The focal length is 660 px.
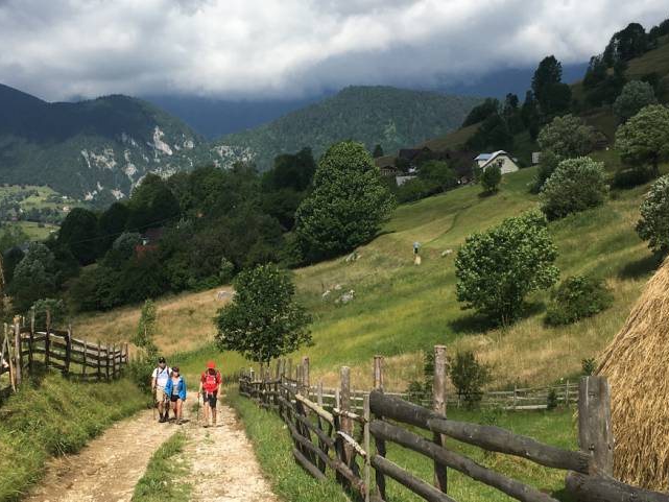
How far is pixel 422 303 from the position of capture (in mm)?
52202

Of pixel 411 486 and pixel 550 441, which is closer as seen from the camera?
pixel 411 486

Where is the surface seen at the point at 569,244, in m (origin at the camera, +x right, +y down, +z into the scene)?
(19.58, -0.51, 55.90)

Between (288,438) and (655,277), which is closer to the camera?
(655,277)

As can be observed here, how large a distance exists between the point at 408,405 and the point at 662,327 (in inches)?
218

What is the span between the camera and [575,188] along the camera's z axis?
63953mm

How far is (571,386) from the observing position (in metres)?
30.5

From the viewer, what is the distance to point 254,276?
40.2 meters

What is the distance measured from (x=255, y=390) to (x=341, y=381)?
18213mm

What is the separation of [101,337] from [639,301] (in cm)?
6339

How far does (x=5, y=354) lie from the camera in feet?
53.3

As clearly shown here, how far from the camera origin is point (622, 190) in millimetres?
70023

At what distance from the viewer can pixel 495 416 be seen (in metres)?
28.8

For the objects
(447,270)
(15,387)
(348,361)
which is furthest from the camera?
(447,270)

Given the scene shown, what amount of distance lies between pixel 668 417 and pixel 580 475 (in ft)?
19.8

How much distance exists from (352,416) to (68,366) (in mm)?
15617

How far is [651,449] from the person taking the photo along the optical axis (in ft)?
34.7

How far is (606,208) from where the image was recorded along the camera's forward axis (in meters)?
62.0

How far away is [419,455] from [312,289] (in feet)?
157

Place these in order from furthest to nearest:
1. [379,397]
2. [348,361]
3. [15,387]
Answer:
[348,361]
[15,387]
[379,397]

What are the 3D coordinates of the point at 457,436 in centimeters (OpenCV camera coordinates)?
(130, 196, 705)

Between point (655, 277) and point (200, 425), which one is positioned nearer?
point (655, 277)

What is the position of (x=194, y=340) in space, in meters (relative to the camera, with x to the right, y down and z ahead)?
(-12.57, 8.07, 59.38)
